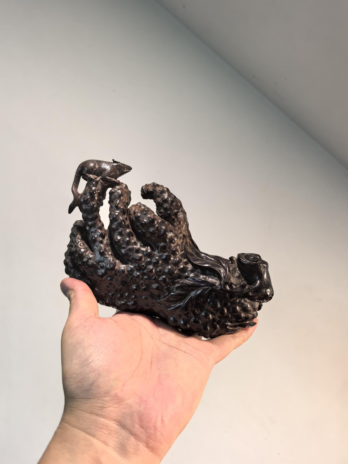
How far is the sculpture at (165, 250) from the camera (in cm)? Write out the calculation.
Edge pixels: (73, 182), (272, 298)
Actual size ≈ 20.7 cm
Size in the image = √((272 - 73)² + (298 - 182)²) = 230 px
Focal length ≈ 360 px
Depth = focal length · actual size / size in the image = 360 · 20.7 / 230 = 32.4 cm
